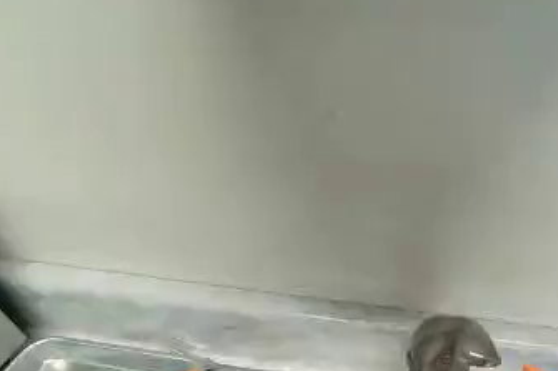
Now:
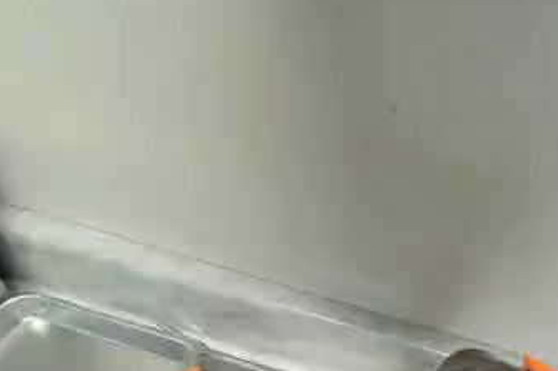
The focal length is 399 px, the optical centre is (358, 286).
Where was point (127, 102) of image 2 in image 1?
[104, 149]
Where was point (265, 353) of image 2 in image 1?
[267, 359]
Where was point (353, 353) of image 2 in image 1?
[347, 346]
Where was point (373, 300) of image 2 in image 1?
[356, 292]
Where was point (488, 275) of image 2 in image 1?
[452, 250]
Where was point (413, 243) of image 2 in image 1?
[378, 232]
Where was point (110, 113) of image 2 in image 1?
[92, 162]
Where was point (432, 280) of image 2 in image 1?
[403, 264]
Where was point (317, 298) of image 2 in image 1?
[305, 300]
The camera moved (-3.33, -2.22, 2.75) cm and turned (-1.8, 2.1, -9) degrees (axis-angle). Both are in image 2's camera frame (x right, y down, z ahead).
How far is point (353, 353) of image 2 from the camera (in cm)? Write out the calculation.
Match in image 1: (347, 346)
Lens distortion: small
Without the rotation = (347, 346) rotated by (1.8, -2.1, 9) degrees = (324, 330)
Shift in x = 324 − 353 = -29 px
Pixels from centre = 324 − 358 = -34 px
Depth = (focal length × move right − pixels from centre × move ahead) ÷ shift = (399 × (-3.33) − (-34) × 2.75) ÷ (-29) = (-1328.67 − (-93.5)) ÷ (-29) = -1235.17 ÷ (-29) = 42.6 cm
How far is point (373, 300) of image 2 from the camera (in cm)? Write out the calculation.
Match in image 1: (356, 292)
Lens distortion: small
Without the rotation = (356, 292) rotated by (1.8, -2.1, 9) degrees = (341, 278)
Shift in x = 341 − 373 = -32 px
Pixels from centre = 341 − 358 = -17 px
Depth = (focal length × move right − pixels from centre × move ahead) ÷ shift = (399 × (-3.33) − (-17) × 2.75) ÷ (-32) = (-1328.67 − (-46.75)) ÷ (-32) = -1281.92 ÷ (-32) = 40.1 cm
